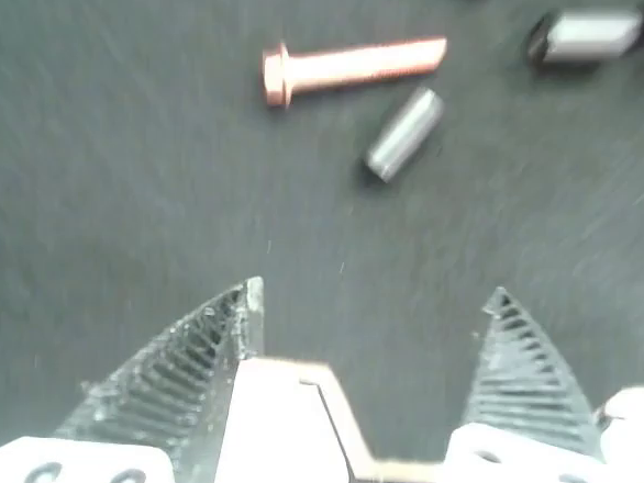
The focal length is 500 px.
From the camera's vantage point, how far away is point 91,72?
21.3 centimetres

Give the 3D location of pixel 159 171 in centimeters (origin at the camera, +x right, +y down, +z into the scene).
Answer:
(-7.2, -3.1, 21.8)

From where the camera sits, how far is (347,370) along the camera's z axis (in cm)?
23.3

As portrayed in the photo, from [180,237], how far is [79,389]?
86 millimetres

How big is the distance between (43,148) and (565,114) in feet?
0.756

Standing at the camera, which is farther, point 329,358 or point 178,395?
point 329,358

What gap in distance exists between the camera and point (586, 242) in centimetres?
23.0

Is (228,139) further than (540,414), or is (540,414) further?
(228,139)

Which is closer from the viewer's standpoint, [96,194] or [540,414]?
[540,414]

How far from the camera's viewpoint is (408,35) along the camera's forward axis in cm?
21.6

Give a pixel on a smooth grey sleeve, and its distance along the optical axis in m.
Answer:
[404,134], 0.211 m

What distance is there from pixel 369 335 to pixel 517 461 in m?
0.151

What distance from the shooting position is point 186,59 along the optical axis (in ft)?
0.701

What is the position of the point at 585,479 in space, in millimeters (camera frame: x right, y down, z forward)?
(41, 37, 78)

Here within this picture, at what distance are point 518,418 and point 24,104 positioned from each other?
225 millimetres

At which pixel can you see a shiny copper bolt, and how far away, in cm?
(354,65), 21.2 cm

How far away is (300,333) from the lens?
0.751ft

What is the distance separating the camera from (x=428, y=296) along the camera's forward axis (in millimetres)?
229

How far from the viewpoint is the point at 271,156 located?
8.61 inches
